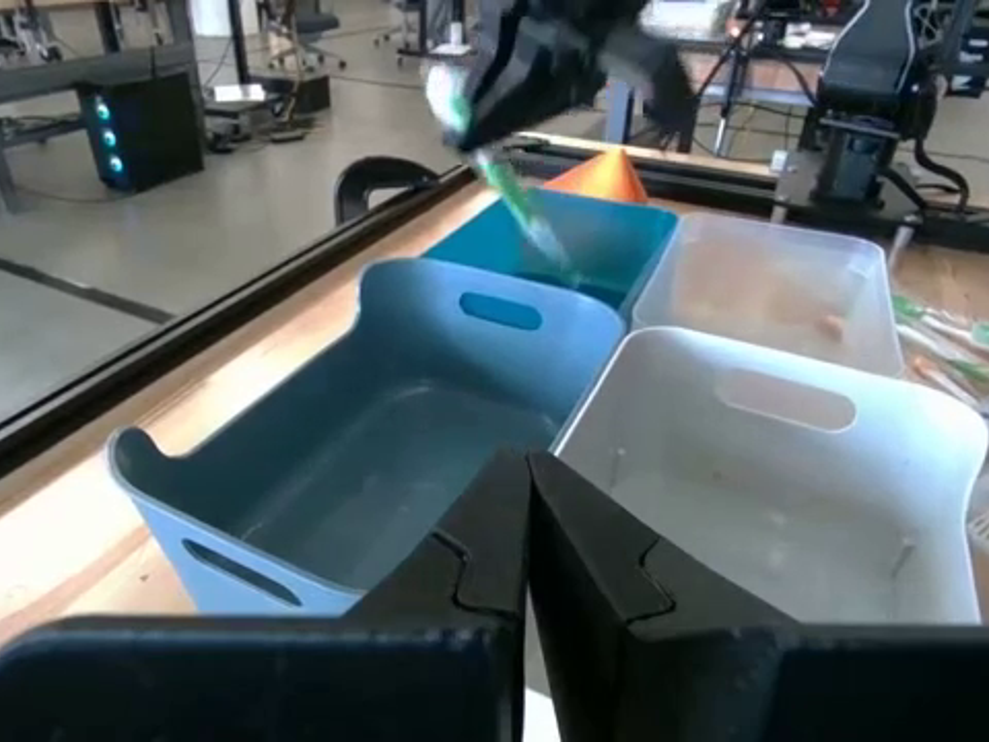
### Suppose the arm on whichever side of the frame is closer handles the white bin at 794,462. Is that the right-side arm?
Yes.

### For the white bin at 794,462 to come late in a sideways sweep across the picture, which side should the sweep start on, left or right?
Left.

